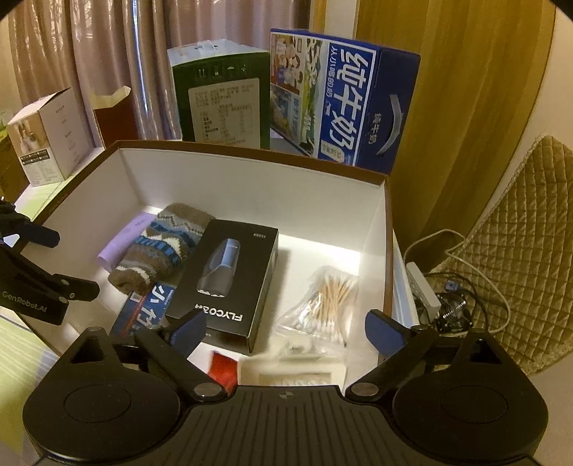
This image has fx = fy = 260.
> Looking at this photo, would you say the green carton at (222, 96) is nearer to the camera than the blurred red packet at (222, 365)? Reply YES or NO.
NO
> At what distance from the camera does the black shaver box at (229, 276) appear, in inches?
9.6 inches
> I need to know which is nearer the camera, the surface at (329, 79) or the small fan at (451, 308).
the surface at (329, 79)
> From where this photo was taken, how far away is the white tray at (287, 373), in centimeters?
22.9 centimeters
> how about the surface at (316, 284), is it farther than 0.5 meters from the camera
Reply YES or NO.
NO
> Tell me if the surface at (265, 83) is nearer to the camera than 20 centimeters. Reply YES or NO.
NO
